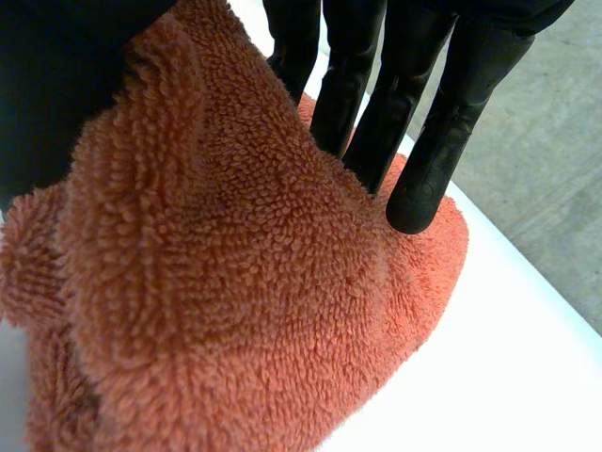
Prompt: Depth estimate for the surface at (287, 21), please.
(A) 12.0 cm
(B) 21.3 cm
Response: A

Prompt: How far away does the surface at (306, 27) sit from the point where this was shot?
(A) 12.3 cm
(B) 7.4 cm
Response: A

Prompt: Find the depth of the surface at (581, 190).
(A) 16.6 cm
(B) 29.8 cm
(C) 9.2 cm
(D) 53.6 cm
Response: D

